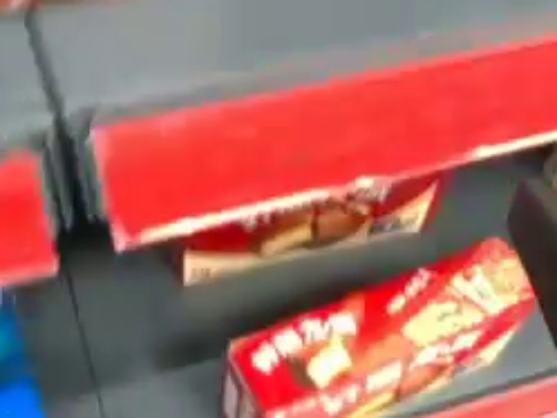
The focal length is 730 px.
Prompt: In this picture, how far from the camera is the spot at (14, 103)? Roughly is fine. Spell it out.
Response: Twenty-three centimetres.

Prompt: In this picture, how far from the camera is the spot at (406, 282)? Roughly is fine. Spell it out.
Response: Fifty-seven centimetres.

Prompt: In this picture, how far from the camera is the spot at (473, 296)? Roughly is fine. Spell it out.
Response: Fifty-seven centimetres.

